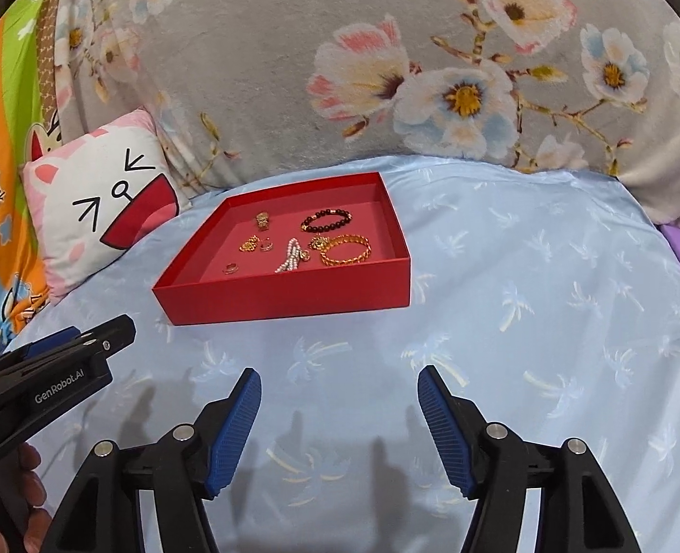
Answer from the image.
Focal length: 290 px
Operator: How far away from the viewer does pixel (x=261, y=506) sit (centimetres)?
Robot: About 12.5 cm.
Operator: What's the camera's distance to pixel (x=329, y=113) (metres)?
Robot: Somewhere near 0.468 m.
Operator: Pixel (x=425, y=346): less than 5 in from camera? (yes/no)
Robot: no
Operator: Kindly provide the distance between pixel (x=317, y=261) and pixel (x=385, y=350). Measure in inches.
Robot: Somewhere around 5.9 in.
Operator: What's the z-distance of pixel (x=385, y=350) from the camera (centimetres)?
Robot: Pixel (x=385, y=350) sits about 21.5 cm away.
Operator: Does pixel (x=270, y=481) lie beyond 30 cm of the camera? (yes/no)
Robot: no
